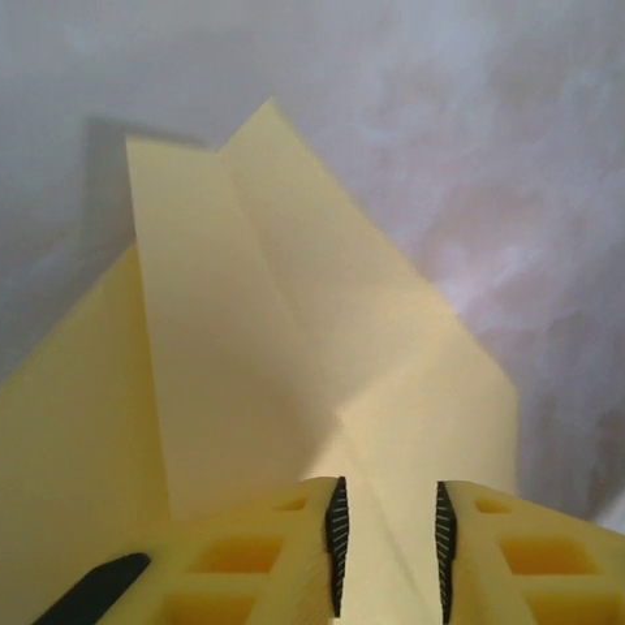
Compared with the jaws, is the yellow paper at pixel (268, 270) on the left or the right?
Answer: Left.
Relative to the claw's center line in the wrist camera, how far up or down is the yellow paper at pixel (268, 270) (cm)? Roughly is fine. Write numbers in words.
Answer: Four centimetres up.
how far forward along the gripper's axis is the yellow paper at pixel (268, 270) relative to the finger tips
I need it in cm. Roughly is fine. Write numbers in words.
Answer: Two centimetres.
